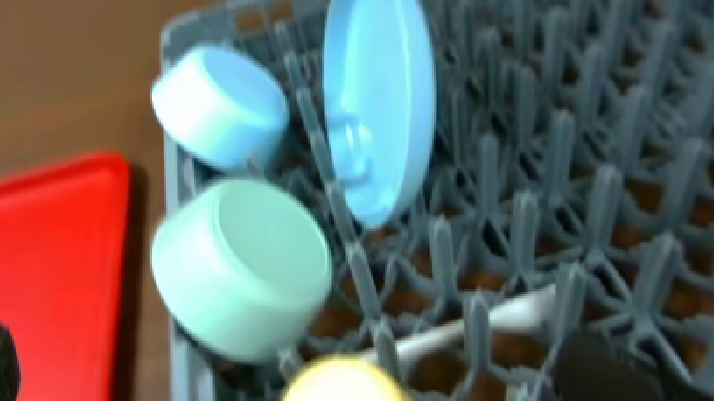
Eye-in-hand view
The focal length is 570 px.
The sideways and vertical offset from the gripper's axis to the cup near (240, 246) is 28mm left and 119mm down.
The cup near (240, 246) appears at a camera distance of 330mm.
